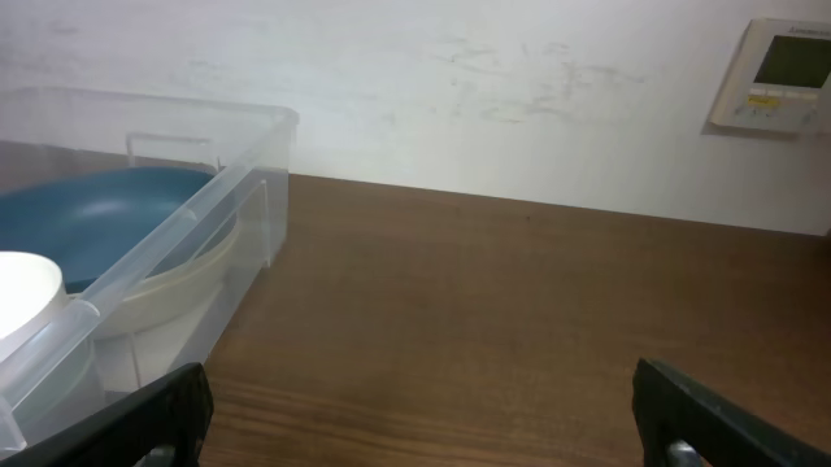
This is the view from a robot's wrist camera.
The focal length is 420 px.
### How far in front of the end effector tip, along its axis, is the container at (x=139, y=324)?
12.7 centimeters

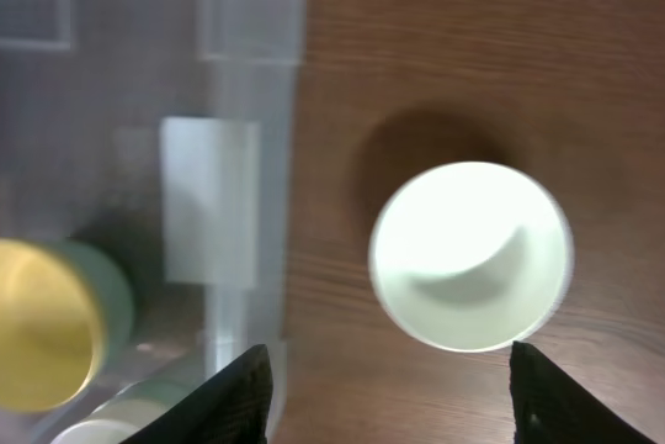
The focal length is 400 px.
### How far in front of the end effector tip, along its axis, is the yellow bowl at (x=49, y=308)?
17.5 centimeters

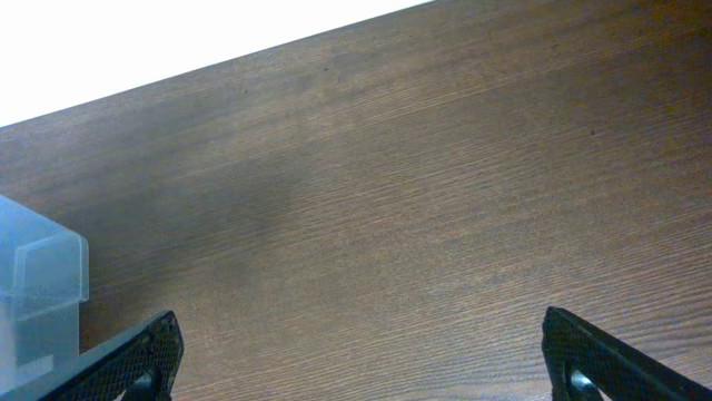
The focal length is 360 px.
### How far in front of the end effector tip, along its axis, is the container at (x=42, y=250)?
23.3 centimeters

